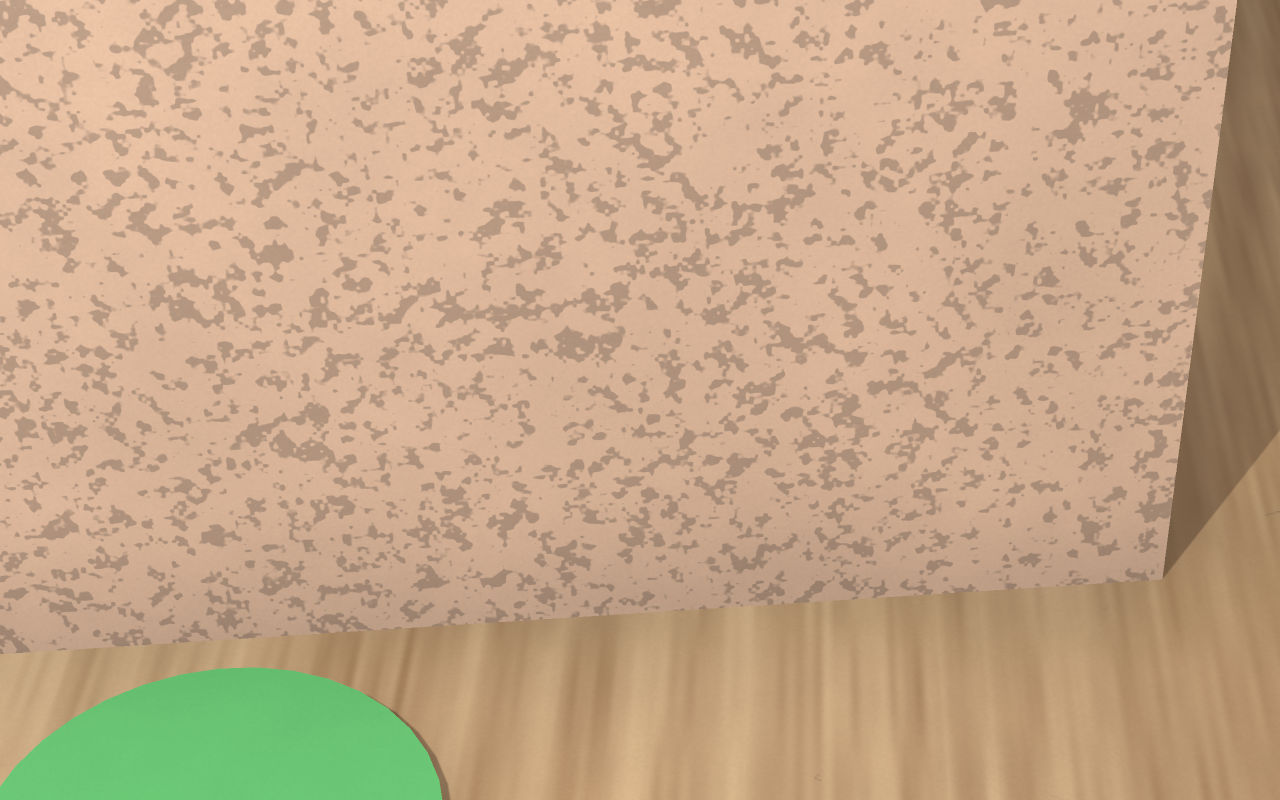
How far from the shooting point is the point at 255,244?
17.76 inches

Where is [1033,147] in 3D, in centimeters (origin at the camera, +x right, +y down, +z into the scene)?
(7.5, -4.8, 44.7)

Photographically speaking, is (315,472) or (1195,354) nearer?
(315,472)

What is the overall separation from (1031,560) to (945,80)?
0.123 m

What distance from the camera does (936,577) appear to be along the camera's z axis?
51.3 cm

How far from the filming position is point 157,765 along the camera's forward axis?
1.568 feet

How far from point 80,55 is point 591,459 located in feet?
0.437

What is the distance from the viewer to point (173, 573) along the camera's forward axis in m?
0.500

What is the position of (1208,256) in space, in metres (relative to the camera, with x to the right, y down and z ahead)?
(0.148, -0.037, 0.614)

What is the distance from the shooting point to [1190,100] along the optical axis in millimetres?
443

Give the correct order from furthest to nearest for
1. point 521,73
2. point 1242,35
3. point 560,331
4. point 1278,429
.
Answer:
point 1242,35 > point 1278,429 > point 560,331 > point 521,73

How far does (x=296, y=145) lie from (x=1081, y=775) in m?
0.198

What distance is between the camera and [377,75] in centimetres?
43.0

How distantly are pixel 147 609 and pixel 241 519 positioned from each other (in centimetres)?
3.3

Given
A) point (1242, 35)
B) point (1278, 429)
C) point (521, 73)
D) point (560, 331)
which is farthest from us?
point (1242, 35)

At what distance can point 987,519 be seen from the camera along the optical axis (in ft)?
1.651

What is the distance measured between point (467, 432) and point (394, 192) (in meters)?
0.059

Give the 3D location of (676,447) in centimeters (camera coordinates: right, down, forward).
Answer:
(0.8, 1.0, 48.7)

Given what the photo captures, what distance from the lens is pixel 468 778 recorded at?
47.7 centimetres

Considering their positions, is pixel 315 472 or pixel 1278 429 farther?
pixel 1278 429

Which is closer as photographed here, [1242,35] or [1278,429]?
[1278,429]

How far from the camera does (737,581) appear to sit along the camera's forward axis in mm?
510

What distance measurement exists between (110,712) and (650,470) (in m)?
0.123
